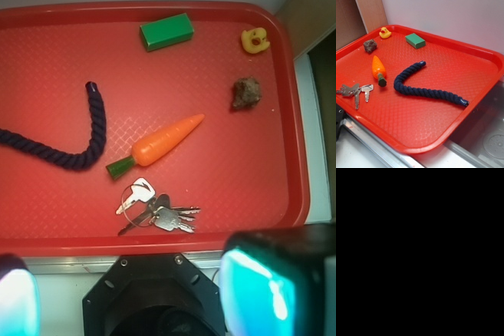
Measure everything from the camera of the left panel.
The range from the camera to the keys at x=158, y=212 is 0.287 m.
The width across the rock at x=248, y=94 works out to 0.032 m.
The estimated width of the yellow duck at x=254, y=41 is 0.030 m.
